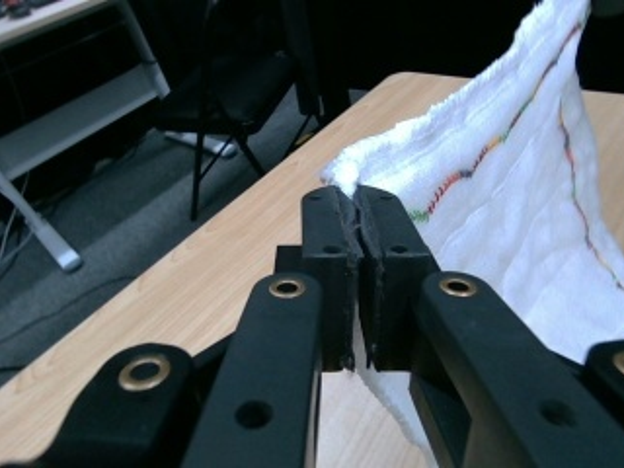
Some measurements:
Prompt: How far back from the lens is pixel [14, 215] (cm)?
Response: 177.0 cm

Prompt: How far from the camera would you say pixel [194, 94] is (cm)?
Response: 131.4 cm

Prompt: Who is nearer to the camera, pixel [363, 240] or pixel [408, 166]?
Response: Pixel [363, 240]

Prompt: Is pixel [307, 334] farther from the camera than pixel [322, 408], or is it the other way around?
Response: Pixel [322, 408]

